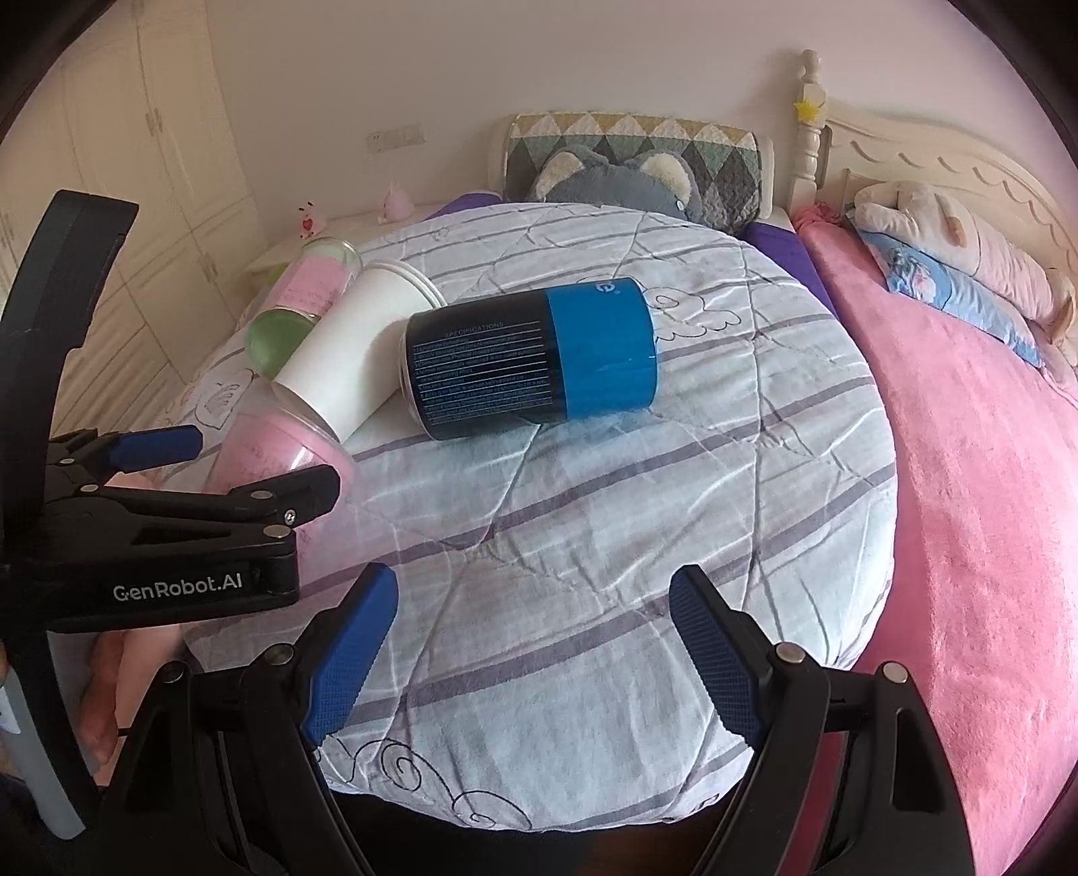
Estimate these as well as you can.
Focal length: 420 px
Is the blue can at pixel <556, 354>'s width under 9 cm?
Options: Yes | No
Yes
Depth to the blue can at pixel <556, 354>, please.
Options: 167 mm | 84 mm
167 mm
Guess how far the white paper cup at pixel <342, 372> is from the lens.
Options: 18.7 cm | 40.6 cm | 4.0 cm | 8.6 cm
18.7 cm
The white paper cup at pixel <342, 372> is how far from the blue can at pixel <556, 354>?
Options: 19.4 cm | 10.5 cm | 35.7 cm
10.5 cm
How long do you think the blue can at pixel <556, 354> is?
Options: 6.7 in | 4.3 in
4.3 in
